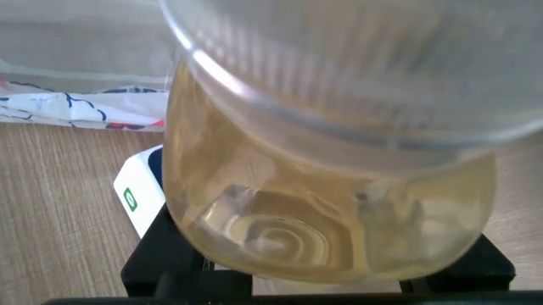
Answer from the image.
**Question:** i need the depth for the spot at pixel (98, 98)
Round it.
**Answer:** 23 centimeters

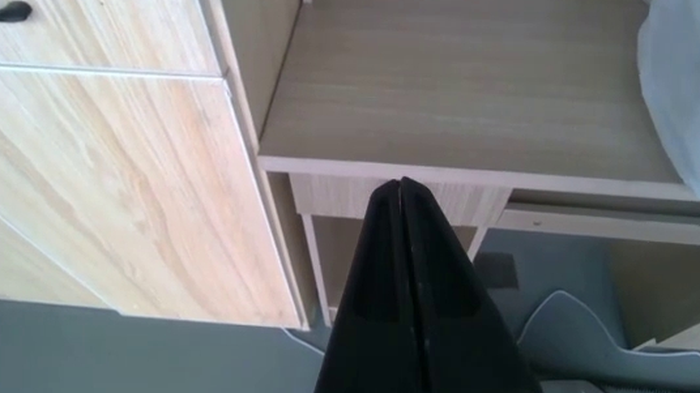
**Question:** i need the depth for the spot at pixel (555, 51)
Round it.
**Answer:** 64 centimeters

